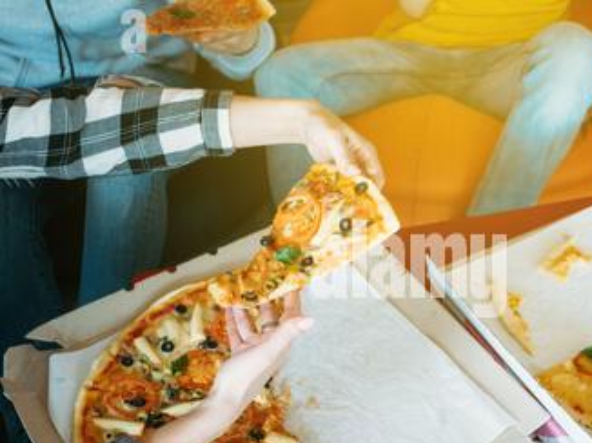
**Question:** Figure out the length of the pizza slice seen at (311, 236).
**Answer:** 0.17 meters

